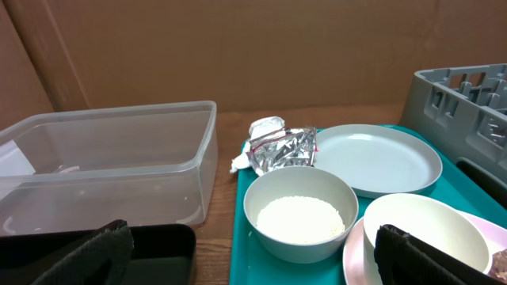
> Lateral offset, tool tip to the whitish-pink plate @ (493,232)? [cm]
23.9 to the right
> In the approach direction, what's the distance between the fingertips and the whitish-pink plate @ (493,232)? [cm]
11.9
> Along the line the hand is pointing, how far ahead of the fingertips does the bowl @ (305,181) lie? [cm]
19.9
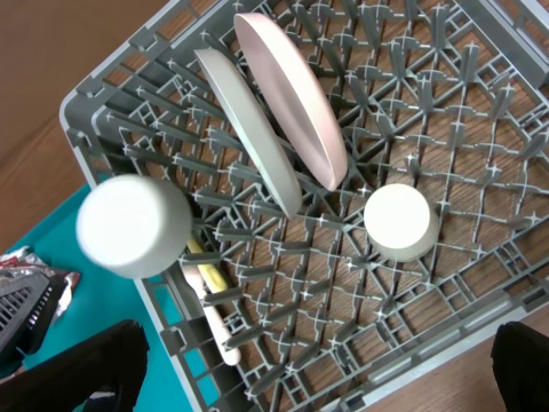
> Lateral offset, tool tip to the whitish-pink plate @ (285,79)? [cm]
2.7 to the left
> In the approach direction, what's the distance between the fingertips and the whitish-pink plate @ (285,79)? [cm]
21.8
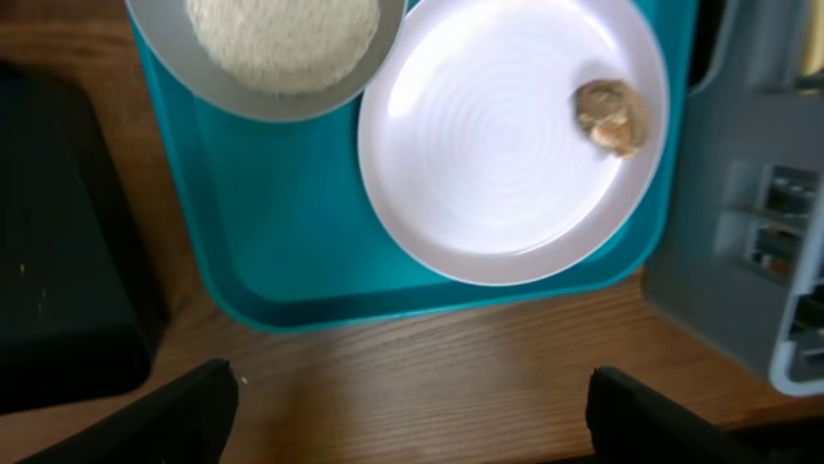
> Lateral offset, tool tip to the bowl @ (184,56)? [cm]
10.8 to the left
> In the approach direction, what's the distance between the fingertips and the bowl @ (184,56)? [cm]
14.3
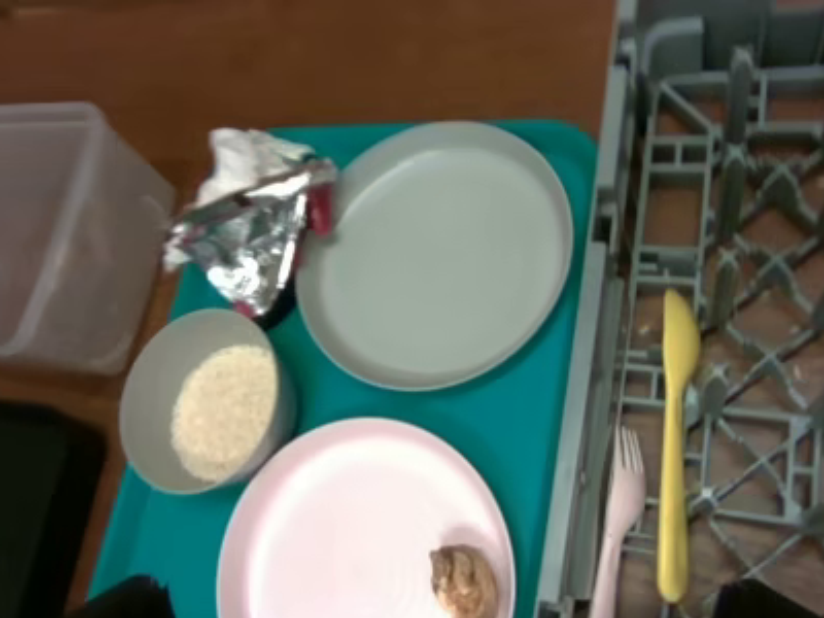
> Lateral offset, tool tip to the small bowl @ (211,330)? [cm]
15.8 to the left
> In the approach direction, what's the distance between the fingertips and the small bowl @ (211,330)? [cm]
34.7
